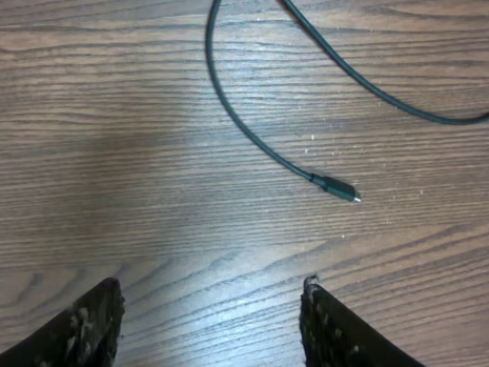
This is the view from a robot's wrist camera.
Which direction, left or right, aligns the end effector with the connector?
right
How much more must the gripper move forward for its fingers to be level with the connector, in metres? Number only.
0.15
